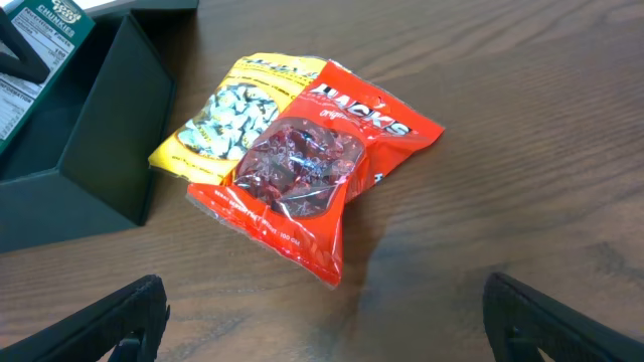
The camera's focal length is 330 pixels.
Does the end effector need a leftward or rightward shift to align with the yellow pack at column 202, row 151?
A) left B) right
A
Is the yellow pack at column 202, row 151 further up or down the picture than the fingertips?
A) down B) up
B
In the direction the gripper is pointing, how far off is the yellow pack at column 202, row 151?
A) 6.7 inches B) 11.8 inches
A
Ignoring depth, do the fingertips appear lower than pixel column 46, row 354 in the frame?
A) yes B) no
B
